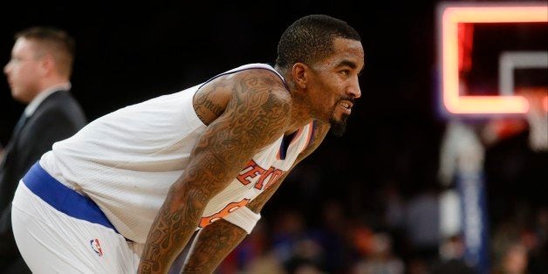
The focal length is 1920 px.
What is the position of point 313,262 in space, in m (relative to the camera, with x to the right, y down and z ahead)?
(0.39, 1.23, 18.84)

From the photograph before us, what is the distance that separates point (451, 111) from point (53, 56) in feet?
29.7

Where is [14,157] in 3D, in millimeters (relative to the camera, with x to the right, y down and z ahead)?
(-1288, 102, 9508)

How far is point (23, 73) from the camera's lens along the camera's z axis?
10.1 meters

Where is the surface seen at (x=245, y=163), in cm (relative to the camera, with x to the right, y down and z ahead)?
(-10, 9, 657)

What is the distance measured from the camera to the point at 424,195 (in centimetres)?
2253

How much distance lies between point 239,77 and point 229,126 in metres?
0.29

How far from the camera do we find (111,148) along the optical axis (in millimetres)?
7082

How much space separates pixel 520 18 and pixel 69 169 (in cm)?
1227

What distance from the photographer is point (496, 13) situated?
19016 mm

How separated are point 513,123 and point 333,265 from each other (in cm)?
371

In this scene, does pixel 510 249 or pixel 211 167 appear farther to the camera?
pixel 510 249

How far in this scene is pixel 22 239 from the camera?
7215 millimetres

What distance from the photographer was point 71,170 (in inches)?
281

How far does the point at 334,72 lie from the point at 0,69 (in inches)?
653

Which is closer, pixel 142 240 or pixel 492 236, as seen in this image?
pixel 142 240

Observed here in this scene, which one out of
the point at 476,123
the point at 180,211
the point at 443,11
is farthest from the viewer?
the point at 476,123

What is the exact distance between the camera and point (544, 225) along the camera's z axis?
22250 millimetres

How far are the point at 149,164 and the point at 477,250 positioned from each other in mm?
13300

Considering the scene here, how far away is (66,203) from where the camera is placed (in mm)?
7094

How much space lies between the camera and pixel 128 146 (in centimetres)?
703

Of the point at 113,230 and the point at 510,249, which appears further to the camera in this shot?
the point at 510,249

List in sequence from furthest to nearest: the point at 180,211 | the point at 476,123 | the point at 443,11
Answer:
the point at 476,123 → the point at 443,11 → the point at 180,211
